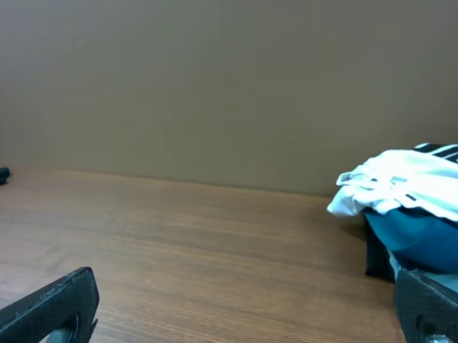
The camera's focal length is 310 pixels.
In the gripper's forward direction, the gap from the tips to the blue garment at <432, 247> measures 18.6 centimeters.
Counting only the direction the gripper points, the white garment at <409, 179> is ahead of the jaw tips by 29.3 centimeters.
The side offset from the fingertips to the blue garment at <432, 247> works out to 18.5 centimeters to the right.
To line up with the white garment at <409, 179>, the gripper must shift right.
